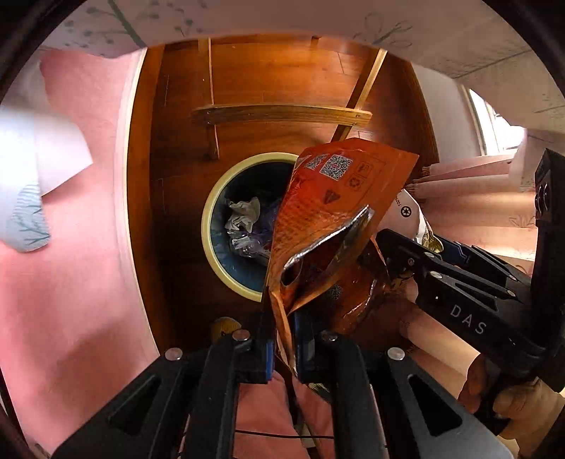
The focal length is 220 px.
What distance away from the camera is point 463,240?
415 millimetres

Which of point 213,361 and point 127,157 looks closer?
point 213,361

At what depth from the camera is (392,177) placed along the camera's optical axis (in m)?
0.081

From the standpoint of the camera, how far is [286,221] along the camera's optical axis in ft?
0.326

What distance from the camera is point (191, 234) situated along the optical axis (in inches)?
21.01

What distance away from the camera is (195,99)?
0.500 meters

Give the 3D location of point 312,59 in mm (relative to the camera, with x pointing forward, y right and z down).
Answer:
(562, 107, -628)

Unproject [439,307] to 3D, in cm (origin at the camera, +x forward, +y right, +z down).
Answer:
(7.7, 7.3, 3.1)

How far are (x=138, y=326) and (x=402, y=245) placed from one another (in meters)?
0.325

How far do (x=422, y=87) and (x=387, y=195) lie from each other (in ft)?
2.888

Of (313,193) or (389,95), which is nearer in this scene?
(313,193)

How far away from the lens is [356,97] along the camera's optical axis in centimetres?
40.5

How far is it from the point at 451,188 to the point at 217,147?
0.613 metres

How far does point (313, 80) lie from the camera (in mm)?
571

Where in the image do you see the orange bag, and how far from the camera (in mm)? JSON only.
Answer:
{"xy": [328, 226], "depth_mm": 85}

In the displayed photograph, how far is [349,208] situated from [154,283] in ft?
1.321

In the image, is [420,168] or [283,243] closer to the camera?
[283,243]

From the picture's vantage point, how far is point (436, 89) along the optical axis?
1.584 feet
